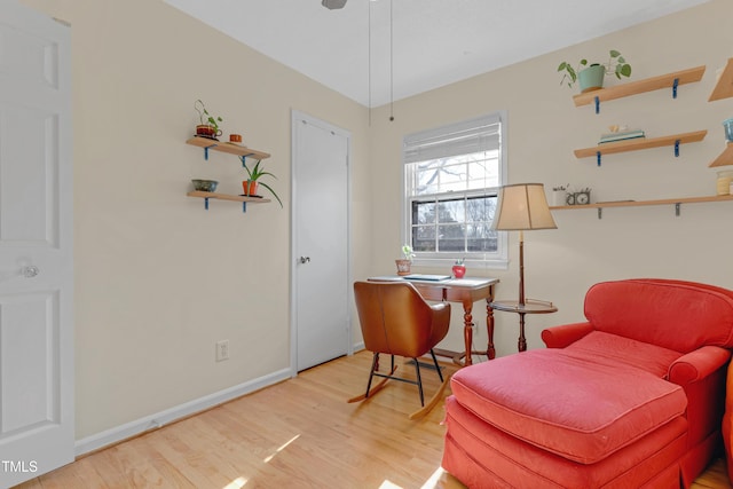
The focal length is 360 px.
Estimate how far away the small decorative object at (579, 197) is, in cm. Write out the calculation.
Endpoints: (565, 198), (591, 196)
Actual span ≈ 18.0 cm
Span in pixels = sqrt((591 - 565)^2 + (198 - 196)^2) = 26 px
Depth = focal length * actual span / span in pixels = 360 * 18.0 / 26 = 249.2 cm
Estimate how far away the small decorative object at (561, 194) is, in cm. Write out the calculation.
Endpoints: (560, 185), (560, 206)
Actual span ≈ 15.5 cm
Span in pixels = 206 - 185 = 21 px
Depth = focal length * actual span / span in pixels = 360 * 15.5 / 21 = 265.7 cm
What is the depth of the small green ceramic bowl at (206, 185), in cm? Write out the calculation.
Endpoints: (191, 183), (217, 185)
Actual span ≈ 16.4 cm
Span in pixels = sqrt((217 - 191)^2 + (185 - 183)^2) = 26 px
Depth = focal length * actual span / span in pixels = 360 * 16.4 / 26 = 227.1 cm
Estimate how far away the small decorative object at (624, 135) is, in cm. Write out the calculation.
Endpoints: (599, 138), (645, 132)
Actual span ≈ 30.4 cm
Span in pixels = sqrt((645 - 599)^2 + (138 - 132)^2) = 46 px
Depth = focal length * actual span / span in pixels = 360 * 30.4 / 46 = 237.9 cm
